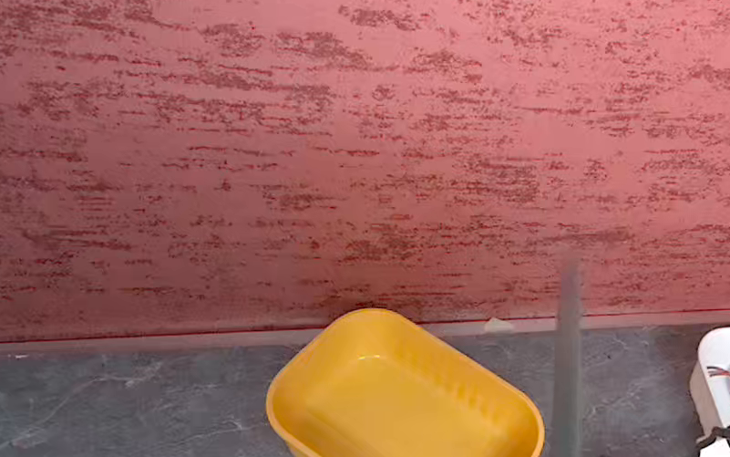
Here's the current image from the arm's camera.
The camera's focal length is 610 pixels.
Relative to the camera, point (169, 1) sits at a depth of 51.7 cm.
Of point (5, 34) and point (27, 368), the one farther from the camera is point (27, 368).
From the look of it, point (265, 114) is 57.3 cm from the camera.
Point (648, 386) is at a depth of 65.4 cm.
The Euclidean distance from point (648, 386) to point (265, 114) measures 47.9 cm.
